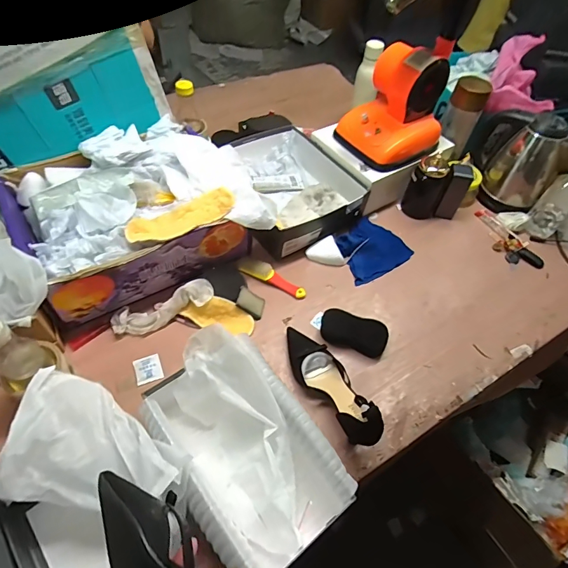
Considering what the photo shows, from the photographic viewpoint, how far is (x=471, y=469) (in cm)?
90.8

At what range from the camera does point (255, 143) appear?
0.96 metres

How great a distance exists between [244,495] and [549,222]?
0.92 metres

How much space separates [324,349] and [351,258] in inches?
10.09

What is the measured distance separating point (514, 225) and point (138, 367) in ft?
2.93

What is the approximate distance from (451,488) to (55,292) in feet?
3.28

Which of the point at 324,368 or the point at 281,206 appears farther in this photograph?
the point at 281,206

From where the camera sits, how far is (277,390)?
0.58 m

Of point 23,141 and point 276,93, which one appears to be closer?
point 23,141

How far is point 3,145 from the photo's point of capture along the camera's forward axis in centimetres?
72.2

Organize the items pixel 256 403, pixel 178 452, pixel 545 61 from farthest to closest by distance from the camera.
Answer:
1. pixel 545 61
2. pixel 256 403
3. pixel 178 452

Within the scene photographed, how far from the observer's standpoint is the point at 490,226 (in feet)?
3.17

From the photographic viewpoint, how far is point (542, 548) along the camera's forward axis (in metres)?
0.83

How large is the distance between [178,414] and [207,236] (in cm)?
32.1

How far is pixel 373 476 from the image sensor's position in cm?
120.4

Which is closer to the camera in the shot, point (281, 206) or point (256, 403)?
point (256, 403)

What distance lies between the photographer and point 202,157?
2.487 feet

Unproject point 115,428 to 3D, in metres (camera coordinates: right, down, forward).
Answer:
(-0.234, 0.202, 0.549)

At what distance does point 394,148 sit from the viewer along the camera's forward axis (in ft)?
3.01

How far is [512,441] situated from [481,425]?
0.10 metres

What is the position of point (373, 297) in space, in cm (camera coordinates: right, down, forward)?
(18.9, 2.8, 83.2)

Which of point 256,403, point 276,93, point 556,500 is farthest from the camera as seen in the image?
point 276,93

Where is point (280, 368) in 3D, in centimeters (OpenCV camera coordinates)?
(-0.6, 15.3, 71.5)
